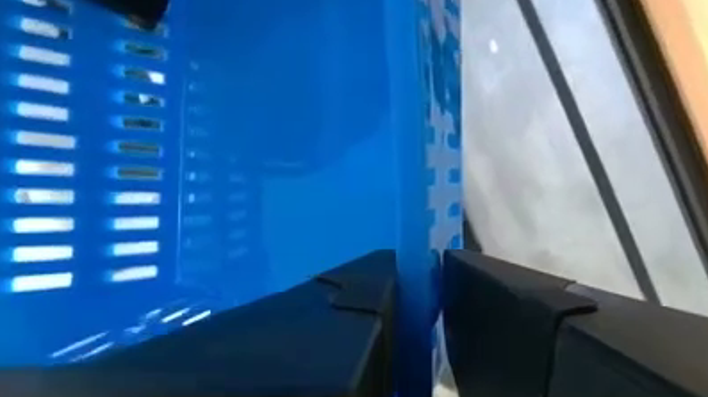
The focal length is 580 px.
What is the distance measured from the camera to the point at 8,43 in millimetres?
150

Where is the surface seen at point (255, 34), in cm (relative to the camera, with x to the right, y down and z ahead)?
(-3.1, -5.2, 18.2)

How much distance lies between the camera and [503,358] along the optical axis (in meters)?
0.071

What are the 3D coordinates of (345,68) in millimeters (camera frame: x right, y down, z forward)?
(-3, -39, 172)

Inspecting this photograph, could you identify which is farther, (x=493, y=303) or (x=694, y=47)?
(x=694, y=47)

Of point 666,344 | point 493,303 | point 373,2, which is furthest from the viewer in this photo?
point 373,2

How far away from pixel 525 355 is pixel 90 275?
14.5 cm

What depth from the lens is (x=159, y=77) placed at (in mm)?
185

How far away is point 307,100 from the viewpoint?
7.01 inches

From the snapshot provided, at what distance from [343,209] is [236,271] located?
4.1cm

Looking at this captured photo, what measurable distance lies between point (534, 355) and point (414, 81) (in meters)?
0.040

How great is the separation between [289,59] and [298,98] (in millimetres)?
13

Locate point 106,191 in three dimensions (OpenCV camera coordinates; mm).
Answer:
(-75, -2, 177)

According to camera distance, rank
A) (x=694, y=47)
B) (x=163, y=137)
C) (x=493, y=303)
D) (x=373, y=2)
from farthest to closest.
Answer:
(x=694, y=47)
(x=163, y=137)
(x=373, y=2)
(x=493, y=303)

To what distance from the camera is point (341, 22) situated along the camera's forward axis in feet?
0.563

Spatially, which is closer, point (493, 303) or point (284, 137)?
point (493, 303)

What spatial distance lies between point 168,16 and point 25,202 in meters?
0.071

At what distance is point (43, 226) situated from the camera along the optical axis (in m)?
0.163

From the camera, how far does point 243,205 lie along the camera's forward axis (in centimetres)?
18.6

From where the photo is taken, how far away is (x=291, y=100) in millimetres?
180

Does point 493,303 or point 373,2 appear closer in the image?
point 493,303

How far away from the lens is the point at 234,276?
0.600ft
